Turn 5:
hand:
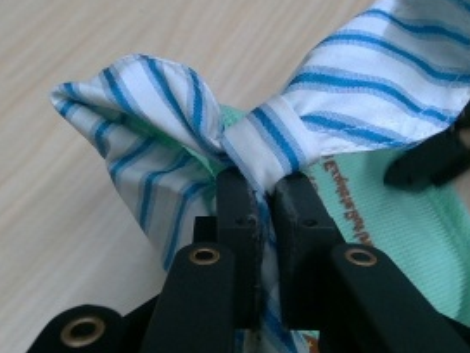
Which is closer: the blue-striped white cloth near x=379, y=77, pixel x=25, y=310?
The blue-striped white cloth near x=379, y=77.
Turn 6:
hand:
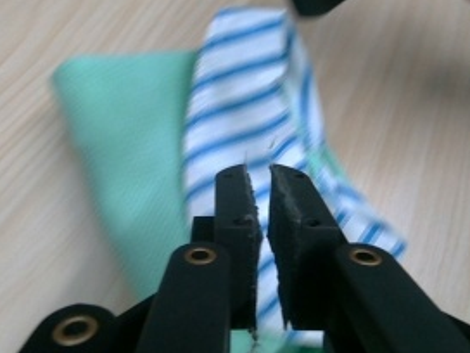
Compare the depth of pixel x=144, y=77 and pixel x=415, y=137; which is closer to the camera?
Pixel x=144, y=77.
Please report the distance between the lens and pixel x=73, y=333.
About 2.2 in.
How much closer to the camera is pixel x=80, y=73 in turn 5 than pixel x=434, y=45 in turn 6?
1.6 in.
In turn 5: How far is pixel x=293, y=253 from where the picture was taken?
About 3.0 in.
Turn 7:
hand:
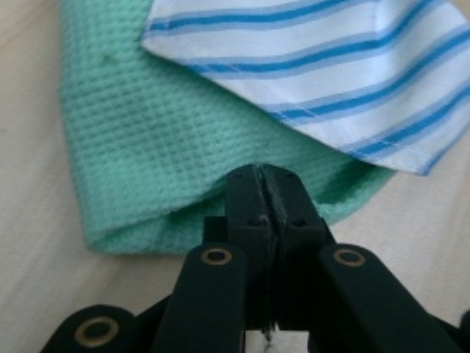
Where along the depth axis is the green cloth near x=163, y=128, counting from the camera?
About 4.1 in.
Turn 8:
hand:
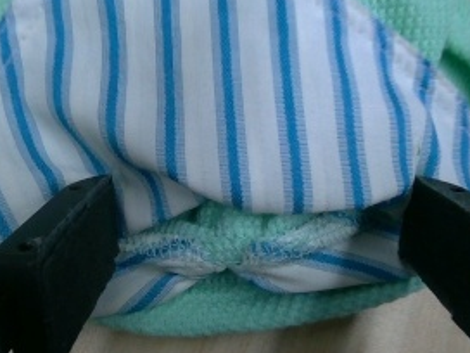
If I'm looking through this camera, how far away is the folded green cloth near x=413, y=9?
About 4.0 in.
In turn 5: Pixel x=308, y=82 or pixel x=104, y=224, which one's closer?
Pixel x=308, y=82.
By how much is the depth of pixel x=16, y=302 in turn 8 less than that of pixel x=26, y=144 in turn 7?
2.0 in.
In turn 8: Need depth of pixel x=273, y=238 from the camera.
About 3.4 in.
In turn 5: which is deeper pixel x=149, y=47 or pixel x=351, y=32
Pixel x=149, y=47.
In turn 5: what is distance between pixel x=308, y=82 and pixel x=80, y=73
About 7.7 in.
